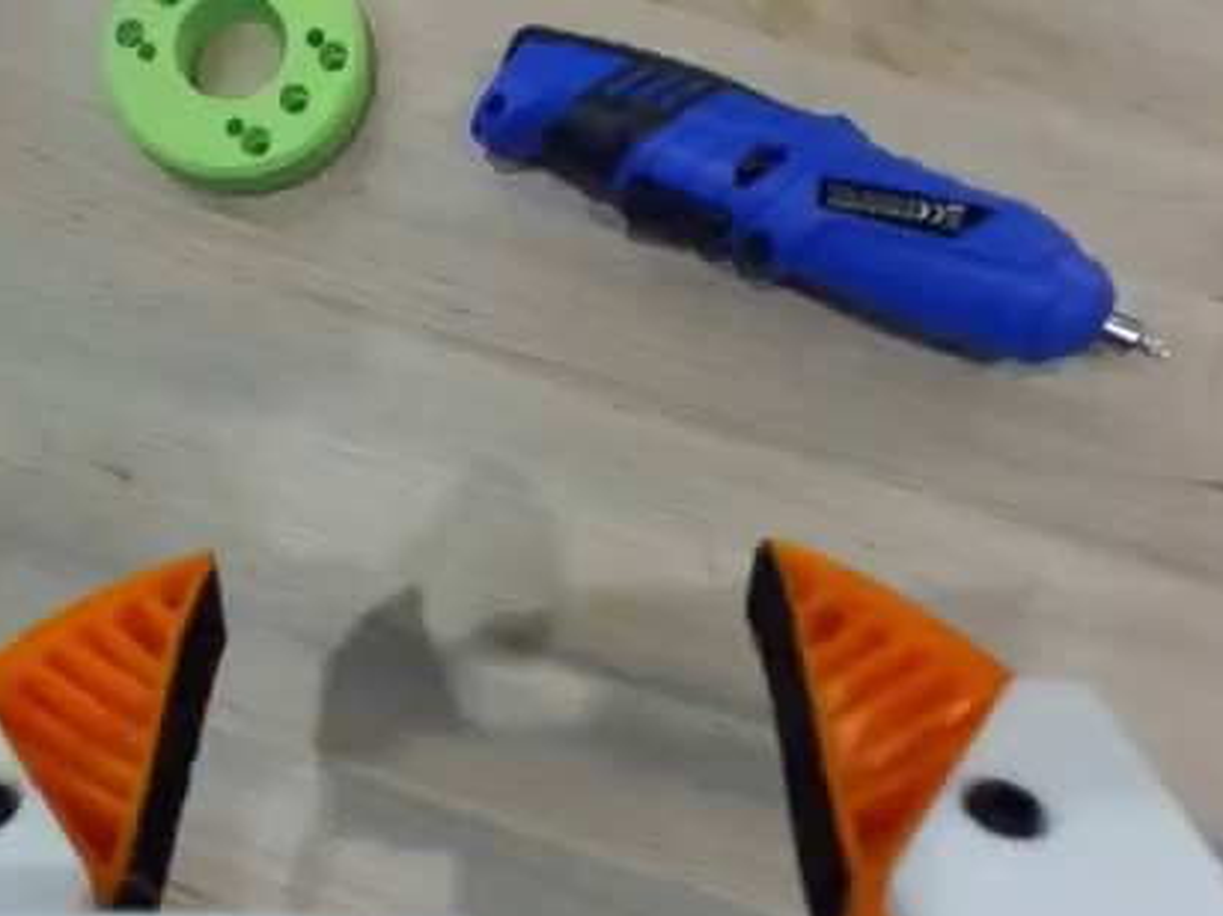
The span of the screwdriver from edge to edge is 51 millimetres.
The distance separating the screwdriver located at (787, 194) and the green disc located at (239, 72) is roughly 192 millimetres.
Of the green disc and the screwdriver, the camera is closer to the screwdriver.
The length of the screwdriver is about 226 millimetres.
